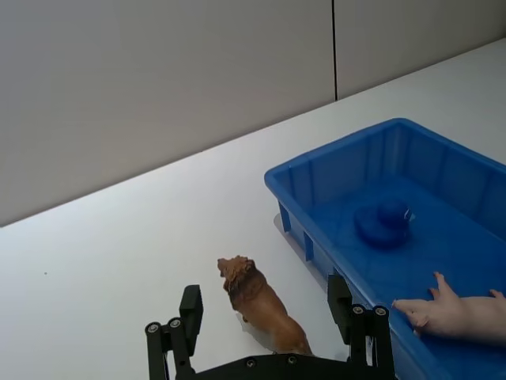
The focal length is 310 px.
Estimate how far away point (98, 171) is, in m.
0.46
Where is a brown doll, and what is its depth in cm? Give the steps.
Pixel: (254, 298)
Endpoints: (245, 321), (277, 297)
Span in the image = √((277 - 245)² + (321 - 297)²) = 40 px
Real span ≈ 2.8 cm
Depth = focal length · real span / span in the image = 310 · 2.8 / 40 = 21.7 cm
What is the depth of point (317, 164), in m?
0.32
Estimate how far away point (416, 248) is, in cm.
28.9
